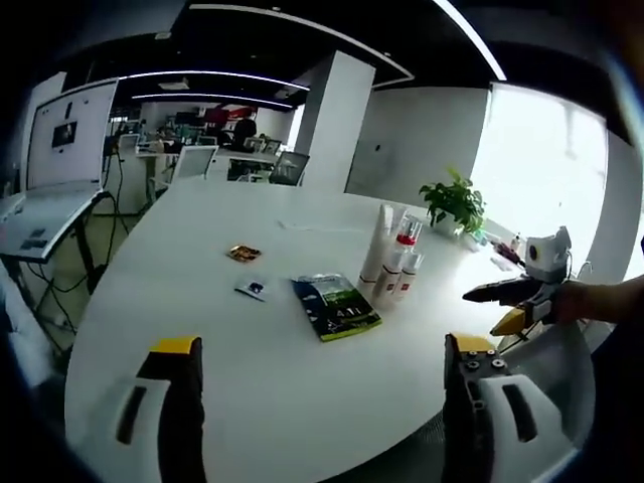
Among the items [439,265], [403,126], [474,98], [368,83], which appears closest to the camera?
[439,265]

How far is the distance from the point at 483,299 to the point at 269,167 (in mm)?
2801

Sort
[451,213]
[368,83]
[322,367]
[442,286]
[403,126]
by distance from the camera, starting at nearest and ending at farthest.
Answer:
[322,367] → [442,286] → [451,213] → [368,83] → [403,126]

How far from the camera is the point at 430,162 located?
2567 mm

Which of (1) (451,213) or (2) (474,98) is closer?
(1) (451,213)

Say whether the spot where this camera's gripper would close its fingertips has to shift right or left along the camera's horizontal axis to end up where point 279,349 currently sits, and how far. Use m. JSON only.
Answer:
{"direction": "left", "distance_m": 0.059}

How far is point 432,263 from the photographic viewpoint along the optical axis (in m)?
0.642

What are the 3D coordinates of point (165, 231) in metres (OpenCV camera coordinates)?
(-0.407, -0.025, 0.427)

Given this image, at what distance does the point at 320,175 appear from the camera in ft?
9.819

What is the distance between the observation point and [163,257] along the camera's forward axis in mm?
345

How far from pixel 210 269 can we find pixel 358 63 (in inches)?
133.88

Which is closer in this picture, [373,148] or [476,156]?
[476,156]

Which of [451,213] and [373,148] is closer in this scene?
[451,213]

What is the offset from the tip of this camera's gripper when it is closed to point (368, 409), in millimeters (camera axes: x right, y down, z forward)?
(54, 149, 67)

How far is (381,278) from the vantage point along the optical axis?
1.182ft

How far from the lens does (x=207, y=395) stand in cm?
16.0

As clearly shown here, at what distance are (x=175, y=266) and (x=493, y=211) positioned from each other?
2763 mm

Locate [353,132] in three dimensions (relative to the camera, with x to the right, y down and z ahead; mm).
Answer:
(412, -1625, 2849)

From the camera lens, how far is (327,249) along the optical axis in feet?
1.814

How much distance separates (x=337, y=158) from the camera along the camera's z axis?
296.3 centimetres

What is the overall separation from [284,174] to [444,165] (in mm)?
2058

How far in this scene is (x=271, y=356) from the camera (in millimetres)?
238

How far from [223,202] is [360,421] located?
750mm

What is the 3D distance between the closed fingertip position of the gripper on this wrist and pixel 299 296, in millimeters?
242

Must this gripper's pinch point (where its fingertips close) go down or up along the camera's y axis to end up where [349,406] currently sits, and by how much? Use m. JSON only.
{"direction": "down", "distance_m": 0.142}

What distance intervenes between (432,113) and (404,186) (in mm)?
1264

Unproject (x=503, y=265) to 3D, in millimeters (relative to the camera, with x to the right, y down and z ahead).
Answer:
(971, 128, 855)
